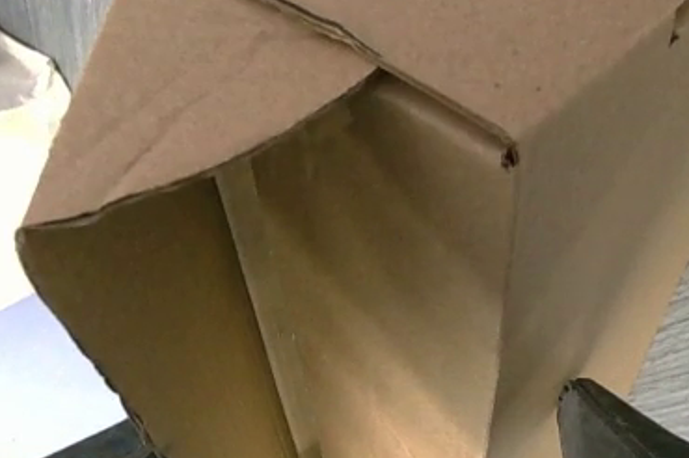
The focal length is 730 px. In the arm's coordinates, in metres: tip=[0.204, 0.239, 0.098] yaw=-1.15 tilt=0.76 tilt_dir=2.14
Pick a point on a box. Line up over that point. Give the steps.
Box: at (386, 168)
Going straight down, the gripper lands at: (398, 390)
Error right in the picture ≈ 0.002 m
Error up in the picture ≈ 0.069 m
Picture right, in the arm's axes = (cos(yaw), sin(yaw)) = (cos(-1.15), sin(-1.15)) = (0.408, -0.913)
Picture up, in the arm's axes = (-sin(yaw), cos(yaw)) = (0.913, 0.408)
Move = error right × picture right + error up × picture up = 0.002 × (0.408, -0.913) + 0.069 × (0.913, 0.408) = (0.064, 0.026) m
Target = tip + move = (0.204, 0.239) + (0.064, 0.026) = (0.268, 0.265) m
Distance to move = √(0.064² + 0.026²) = 0.069 m
Lined up before moving (within 0.02 m)? 0.069 ≥ 0.02, so no
